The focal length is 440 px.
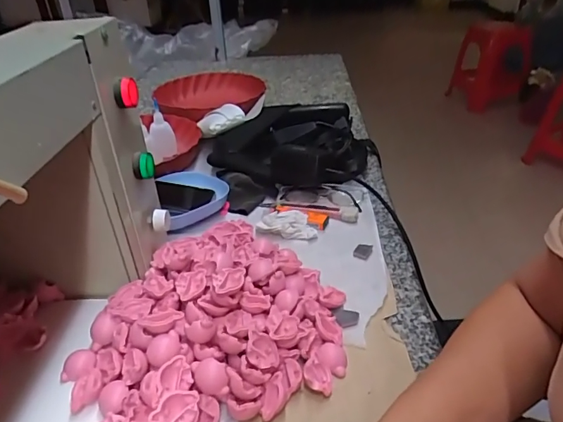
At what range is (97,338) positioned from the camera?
1.326ft

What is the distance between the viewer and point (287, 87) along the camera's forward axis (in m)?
1.12

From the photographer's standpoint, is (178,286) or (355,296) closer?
(178,286)

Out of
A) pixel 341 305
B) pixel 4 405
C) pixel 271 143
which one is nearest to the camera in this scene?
pixel 4 405

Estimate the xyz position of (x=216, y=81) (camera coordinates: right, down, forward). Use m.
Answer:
(-0.155, -0.310, 1.040)

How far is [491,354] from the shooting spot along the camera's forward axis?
342 mm

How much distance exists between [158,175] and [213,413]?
0.40m

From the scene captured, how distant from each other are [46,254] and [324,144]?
448mm

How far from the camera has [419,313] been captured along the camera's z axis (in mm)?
458

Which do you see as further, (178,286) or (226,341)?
(178,286)

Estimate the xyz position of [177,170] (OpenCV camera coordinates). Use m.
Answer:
(-0.164, -0.063, 0.689)

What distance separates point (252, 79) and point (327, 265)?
0.65 metres

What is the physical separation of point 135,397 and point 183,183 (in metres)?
0.37

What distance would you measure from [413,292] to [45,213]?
0.39 m

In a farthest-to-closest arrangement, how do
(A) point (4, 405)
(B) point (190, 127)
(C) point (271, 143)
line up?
1. (B) point (190, 127)
2. (C) point (271, 143)
3. (A) point (4, 405)

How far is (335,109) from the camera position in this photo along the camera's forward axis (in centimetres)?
74.8

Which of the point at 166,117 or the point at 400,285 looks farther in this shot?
the point at 166,117

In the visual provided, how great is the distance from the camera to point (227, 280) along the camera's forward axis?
0.40 meters

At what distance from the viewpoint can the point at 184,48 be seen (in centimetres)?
148.7

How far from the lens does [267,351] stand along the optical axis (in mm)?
383

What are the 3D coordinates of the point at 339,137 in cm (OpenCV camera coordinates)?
(9.6, -12.3, 72.8)

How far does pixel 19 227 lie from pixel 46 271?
57mm

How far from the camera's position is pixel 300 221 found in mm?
583
